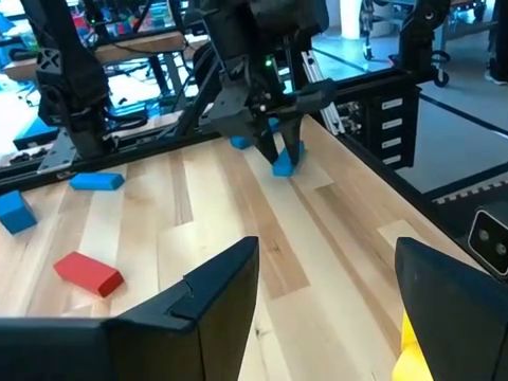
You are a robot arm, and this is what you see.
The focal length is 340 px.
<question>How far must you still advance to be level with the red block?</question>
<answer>About 180 millimetres.</answer>
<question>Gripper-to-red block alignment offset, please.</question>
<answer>Left: 201 millimetres; down: 132 millimetres.</answer>
